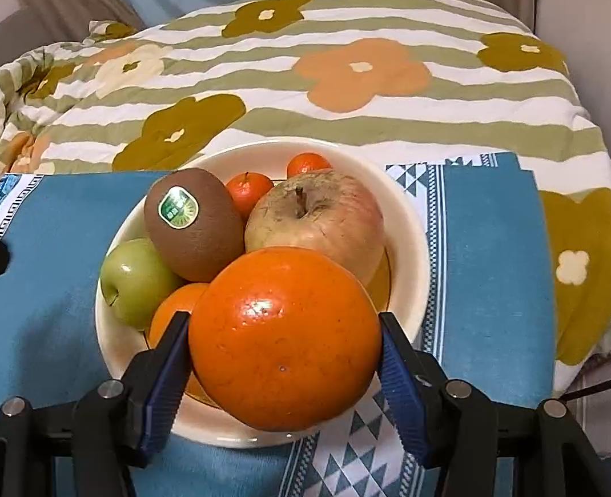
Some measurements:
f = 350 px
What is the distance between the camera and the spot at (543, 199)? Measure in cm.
41.1 cm
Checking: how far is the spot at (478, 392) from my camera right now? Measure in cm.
7.3 cm
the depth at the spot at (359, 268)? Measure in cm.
15.8 cm
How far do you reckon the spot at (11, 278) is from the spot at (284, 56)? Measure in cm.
71.5 cm
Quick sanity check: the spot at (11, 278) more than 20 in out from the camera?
no
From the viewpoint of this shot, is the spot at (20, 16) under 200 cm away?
yes
